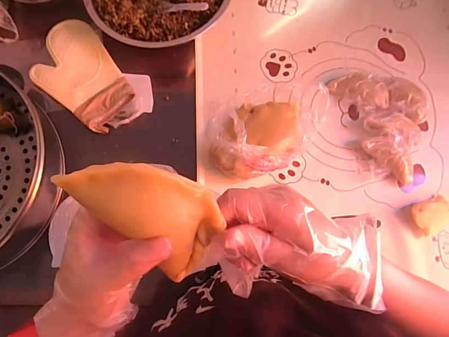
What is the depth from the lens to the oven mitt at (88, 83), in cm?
74.5
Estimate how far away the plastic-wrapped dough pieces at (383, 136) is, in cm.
71.3
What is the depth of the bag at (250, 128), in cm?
66.8
